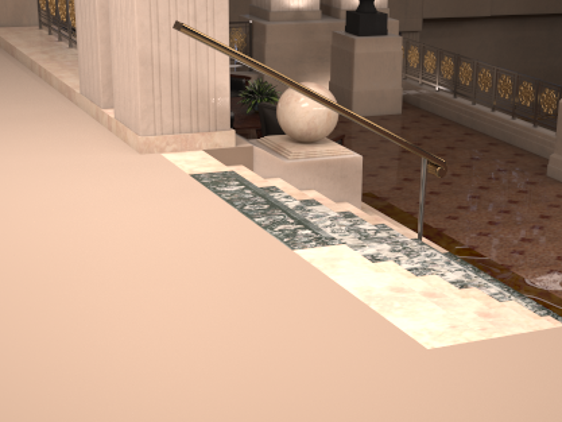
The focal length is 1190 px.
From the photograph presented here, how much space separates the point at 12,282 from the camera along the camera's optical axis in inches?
246

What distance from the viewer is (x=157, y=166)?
8.60 metres

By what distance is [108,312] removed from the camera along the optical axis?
19.2 feet

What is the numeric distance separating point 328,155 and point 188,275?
344 cm

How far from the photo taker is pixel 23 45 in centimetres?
1285

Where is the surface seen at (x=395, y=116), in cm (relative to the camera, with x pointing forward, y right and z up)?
(1514, 145, 117)

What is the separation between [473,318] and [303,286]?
91 centimetres

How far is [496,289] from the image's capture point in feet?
26.8

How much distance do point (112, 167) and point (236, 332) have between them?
3.20m

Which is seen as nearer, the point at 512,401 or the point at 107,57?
the point at 512,401

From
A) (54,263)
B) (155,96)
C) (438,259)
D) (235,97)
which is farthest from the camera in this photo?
(235,97)

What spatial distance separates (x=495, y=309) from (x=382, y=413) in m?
2.41

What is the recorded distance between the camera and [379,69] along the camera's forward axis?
15037 millimetres

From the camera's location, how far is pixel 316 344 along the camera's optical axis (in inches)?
215

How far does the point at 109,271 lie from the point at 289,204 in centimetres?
208

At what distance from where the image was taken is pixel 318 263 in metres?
6.59

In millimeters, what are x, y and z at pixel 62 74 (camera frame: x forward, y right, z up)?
(11263, -1978, 1217)

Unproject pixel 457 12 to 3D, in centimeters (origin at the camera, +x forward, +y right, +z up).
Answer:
(2442, 358, 397)

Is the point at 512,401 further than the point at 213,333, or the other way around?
the point at 213,333

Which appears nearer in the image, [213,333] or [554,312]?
[213,333]

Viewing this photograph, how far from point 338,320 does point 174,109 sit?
142 inches

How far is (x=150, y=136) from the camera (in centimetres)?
893

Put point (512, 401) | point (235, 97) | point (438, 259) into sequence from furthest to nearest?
point (235, 97) > point (438, 259) > point (512, 401)
